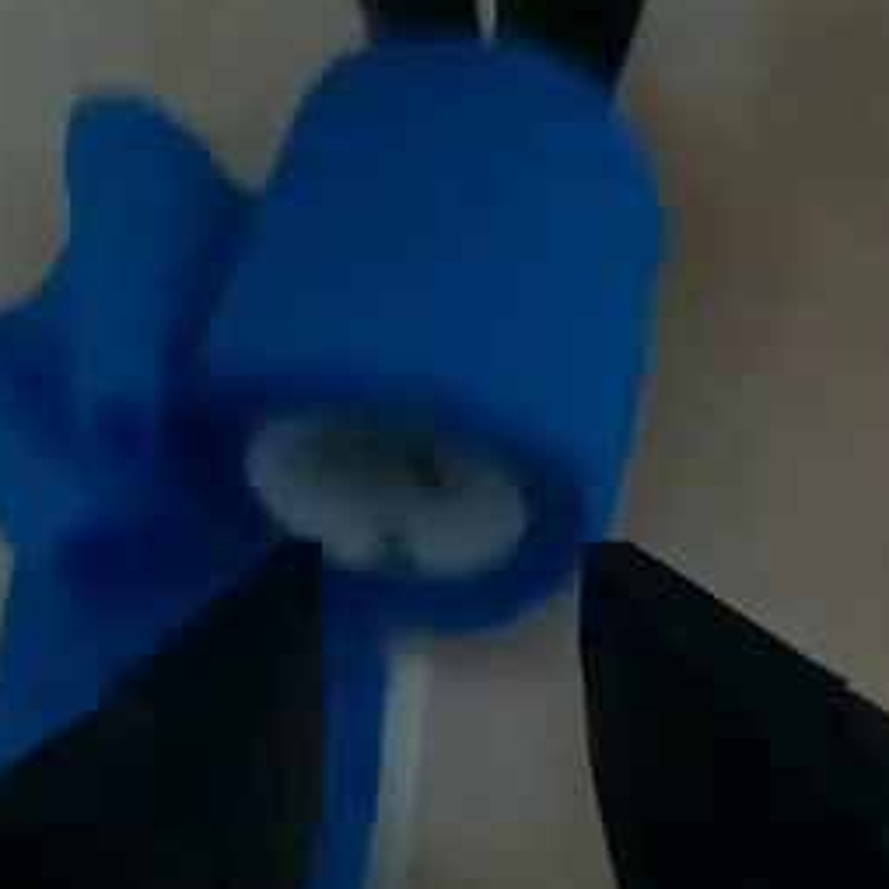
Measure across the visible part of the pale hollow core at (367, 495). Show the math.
Real size: about 2.8 cm
Edges: (246, 468), (523, 531)
Size in the image = sqrt((523 - 246)^2 + (531 - 468)^2) = 284 px
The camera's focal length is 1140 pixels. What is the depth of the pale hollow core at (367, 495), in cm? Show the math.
Depth = focal length * real size / size in the image = 1140 * 2.8 / 284 = 11.2 cm
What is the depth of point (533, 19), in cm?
13.8
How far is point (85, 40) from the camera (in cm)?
18.7
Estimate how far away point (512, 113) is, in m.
0.120
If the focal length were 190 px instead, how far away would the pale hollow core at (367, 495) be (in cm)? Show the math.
Depth = focal length * real size / size in the image = 190 * 2.8 / 284 = 1.9 cm
